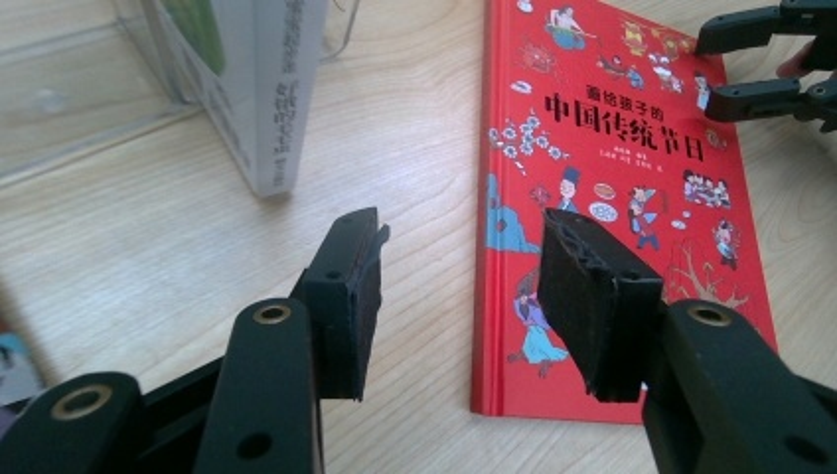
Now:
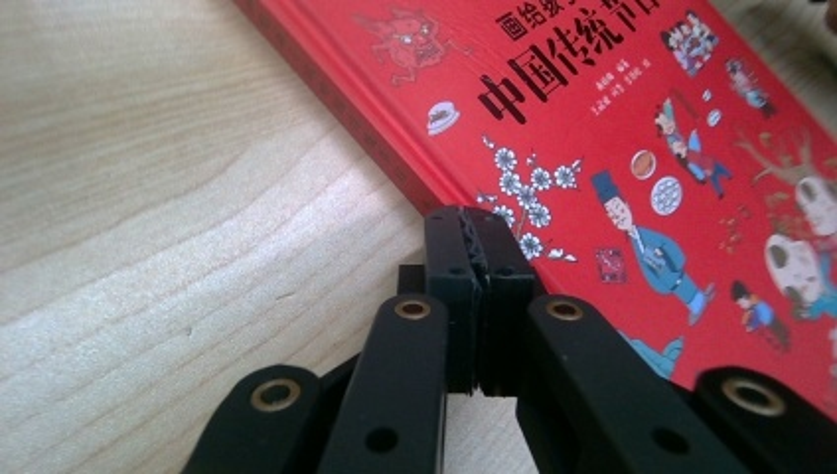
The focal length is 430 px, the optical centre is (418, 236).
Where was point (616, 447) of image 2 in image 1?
on the gripper
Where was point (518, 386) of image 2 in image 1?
on the gripper
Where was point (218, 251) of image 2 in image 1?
[448, 225]
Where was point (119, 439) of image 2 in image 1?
[419, 301]
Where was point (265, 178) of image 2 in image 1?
[466, 190]
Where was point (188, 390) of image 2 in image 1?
[442, 285]
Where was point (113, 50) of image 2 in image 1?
[397, 124]
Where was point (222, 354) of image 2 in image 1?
[454, 271]
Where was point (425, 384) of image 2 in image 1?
on the gripper
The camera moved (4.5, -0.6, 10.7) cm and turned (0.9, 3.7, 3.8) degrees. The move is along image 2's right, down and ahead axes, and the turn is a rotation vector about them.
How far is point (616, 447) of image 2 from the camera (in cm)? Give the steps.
In image 1: it moves with the camera, so can't triangulate
Depth by eye ≈ 4.6 cm
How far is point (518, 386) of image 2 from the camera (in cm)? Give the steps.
In image 1: it moves with the camera, so can't triangulate
Depth by eye ≈ 7.9 cm
